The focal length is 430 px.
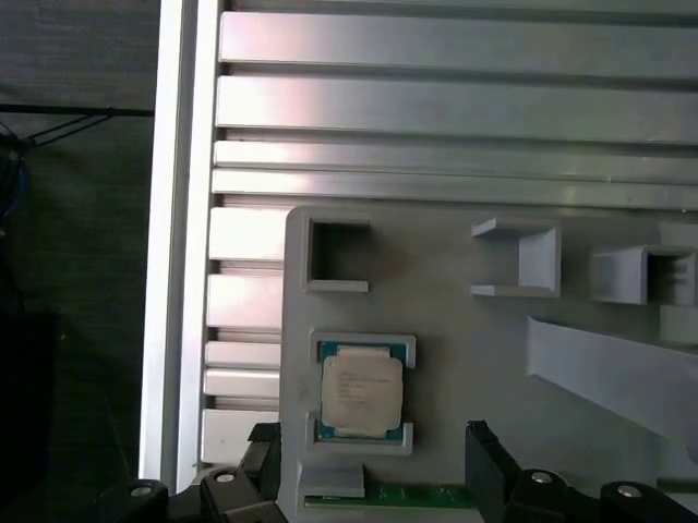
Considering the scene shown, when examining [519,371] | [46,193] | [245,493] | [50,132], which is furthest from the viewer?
[46,193]

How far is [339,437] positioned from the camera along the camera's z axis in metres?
0.238

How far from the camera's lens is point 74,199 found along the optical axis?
1119 millimetres

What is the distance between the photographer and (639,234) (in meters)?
0.251

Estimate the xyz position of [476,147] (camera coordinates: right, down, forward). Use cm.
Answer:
(7.7, -7.1, 25.9)

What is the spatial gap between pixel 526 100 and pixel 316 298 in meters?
0.172

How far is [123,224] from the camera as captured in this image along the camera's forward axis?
1115 millimetres

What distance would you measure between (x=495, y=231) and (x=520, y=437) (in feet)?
0.396

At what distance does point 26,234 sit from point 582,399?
4.297 ft

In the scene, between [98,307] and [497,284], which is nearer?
[497,284]

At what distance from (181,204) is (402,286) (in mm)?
141

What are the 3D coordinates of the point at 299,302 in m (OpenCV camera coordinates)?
(-0.027, 0.021, 0.249)

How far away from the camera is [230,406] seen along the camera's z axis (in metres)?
0.256

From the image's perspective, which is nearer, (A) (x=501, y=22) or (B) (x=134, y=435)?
(A) (x=501, y=22)

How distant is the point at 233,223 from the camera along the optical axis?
258 millimetres

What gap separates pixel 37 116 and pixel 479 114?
1168mm

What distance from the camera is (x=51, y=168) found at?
1.121m

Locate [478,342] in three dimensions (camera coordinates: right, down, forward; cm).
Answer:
(7.5, 4.4, 24.8)

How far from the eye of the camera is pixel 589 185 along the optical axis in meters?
0.257

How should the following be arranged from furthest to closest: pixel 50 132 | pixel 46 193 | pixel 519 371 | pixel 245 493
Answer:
pixel 46 193, pixel 50 132, pixel 519 371, pixel 245 493

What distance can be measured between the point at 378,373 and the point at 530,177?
0.147 metres

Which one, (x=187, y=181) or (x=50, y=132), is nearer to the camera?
(x=187, y=181)

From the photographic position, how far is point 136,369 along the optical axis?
3.589 feet
